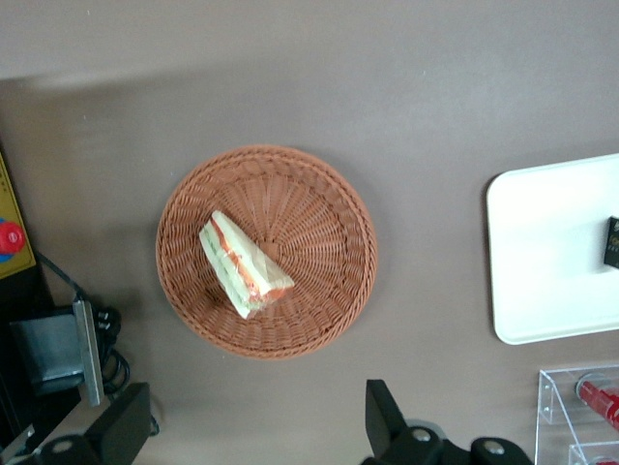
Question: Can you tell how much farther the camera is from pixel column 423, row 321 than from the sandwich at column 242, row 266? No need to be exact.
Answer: Seen from the camera, pixel column 423, row 321 lies further off than the sandwich at column 242, row 266 by about 12 cm.

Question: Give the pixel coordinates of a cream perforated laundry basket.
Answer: I can't spot any cream perforated laundry basket.

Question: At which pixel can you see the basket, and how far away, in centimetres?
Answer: column 330, row 203, 52 cm

